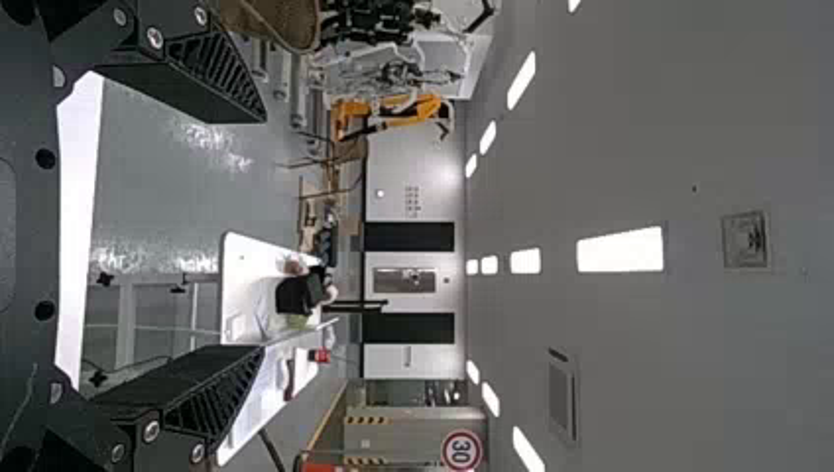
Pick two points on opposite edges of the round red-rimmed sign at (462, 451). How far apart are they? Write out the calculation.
Real size ≈ 45.1 cm
Endpoints: (443, 451), (482, 451)
Apparent size = 482 − 443 = 39 px
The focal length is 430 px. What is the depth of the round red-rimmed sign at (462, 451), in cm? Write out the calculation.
Depth = focal length × real size ÷ apparent size = 430 × 45.1 ÷ 39 = 497.3 cm
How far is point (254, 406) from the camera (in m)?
1.283
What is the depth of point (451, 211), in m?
8.317
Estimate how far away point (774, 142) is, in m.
1.787
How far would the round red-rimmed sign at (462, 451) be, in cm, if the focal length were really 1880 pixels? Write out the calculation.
Depth = focal length × real size ÷ apparent size = 1880 × 45.1 ÷ 39 = 2174.1 cm
